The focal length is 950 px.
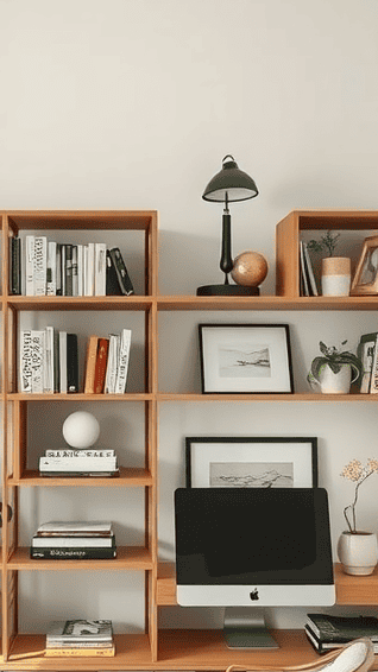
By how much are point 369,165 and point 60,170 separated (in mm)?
1168

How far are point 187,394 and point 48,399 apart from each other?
1.61 feet

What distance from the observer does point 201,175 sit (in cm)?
364

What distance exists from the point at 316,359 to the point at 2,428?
1.15 metres

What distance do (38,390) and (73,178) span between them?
0.85 metres

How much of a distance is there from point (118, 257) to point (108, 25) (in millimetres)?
949

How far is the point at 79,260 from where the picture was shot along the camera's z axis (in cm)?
331

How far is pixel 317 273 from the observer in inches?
142

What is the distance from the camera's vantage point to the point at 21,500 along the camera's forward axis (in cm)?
354

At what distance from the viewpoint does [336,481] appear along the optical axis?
11.8ft

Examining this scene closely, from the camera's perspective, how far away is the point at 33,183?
142 inches

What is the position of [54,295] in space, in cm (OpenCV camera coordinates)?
(-47, -14, 328)

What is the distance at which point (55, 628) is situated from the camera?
3.38 m

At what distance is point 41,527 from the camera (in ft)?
10.9

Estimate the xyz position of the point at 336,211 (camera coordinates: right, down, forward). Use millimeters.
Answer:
(508, -425, 3352)

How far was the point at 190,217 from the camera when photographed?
11.9ft

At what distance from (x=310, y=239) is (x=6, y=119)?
1237 mm

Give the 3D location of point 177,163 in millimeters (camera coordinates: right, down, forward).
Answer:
(-45, -649, 3641)
